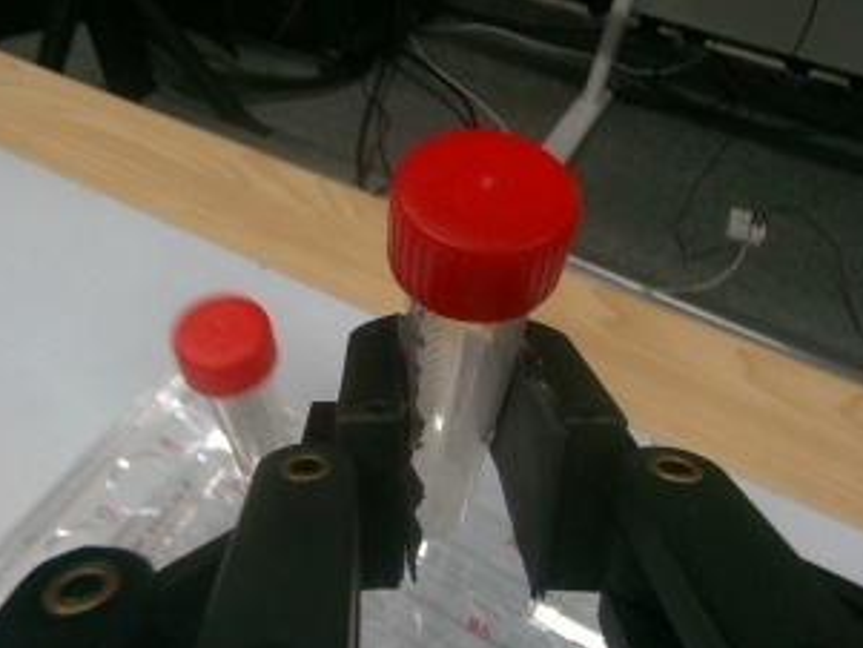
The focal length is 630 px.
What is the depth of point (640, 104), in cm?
157.0
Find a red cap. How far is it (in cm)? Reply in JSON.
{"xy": [483, 193], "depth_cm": 5.8}
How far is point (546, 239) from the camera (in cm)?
5.6
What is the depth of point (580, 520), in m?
0.07
